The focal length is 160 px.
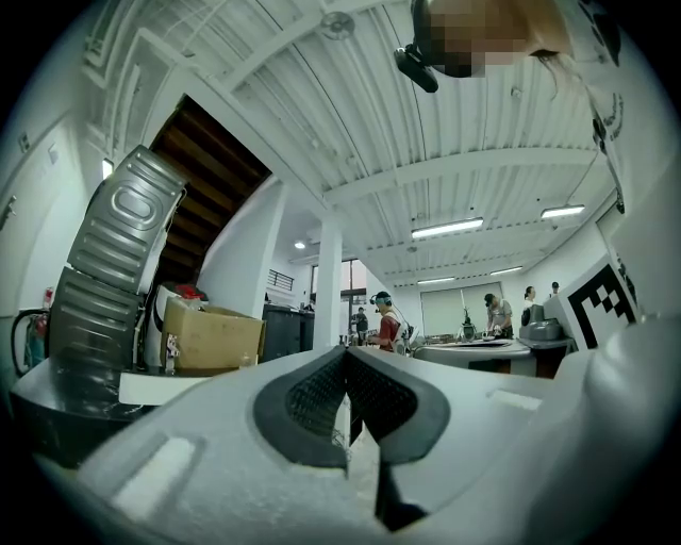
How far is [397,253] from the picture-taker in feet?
11.456

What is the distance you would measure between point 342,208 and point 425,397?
2583mm

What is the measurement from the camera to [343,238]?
9.057ft

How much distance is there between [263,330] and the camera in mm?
1002

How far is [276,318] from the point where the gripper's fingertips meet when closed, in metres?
1.567

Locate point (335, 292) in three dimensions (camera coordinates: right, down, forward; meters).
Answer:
(-0.087, 0.273, 1.949)

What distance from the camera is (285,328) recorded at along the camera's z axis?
5.087ft

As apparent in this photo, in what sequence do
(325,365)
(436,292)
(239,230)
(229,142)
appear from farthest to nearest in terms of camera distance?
1. (436,292)
2. (239,230)
3. (229,142)
4. (325,365)

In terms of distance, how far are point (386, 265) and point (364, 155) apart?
3172 millimetres

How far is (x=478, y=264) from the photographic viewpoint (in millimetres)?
3907

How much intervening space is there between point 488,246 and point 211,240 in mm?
5509

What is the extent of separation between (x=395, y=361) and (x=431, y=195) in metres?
2.569

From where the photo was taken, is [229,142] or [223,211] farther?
[223,211]

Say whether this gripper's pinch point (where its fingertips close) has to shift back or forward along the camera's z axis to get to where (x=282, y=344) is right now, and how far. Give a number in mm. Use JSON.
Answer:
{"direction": "forward", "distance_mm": 1348}

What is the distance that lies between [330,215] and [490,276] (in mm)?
5410

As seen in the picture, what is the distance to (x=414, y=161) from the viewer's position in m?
1.573

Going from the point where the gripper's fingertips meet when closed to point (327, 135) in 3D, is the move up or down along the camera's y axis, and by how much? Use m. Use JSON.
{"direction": "up", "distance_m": 1.417}

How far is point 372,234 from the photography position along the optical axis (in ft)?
10.145

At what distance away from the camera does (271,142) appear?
1.197m

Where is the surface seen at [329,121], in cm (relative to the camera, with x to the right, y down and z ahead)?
(-12.9, -141.9, 121.8)

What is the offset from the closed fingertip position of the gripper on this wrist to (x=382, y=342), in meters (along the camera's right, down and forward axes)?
(0.407, 0.705, 1.466)

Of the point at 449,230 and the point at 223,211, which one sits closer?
the point at 223,211

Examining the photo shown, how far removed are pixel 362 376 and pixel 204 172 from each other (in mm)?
2190

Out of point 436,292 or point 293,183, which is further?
point 436,292

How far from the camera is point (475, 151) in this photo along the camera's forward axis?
1.231 metres

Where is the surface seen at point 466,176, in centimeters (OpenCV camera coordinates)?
(161.0, -122.3, 161.6)

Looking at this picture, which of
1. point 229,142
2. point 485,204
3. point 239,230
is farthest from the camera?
point 485,204
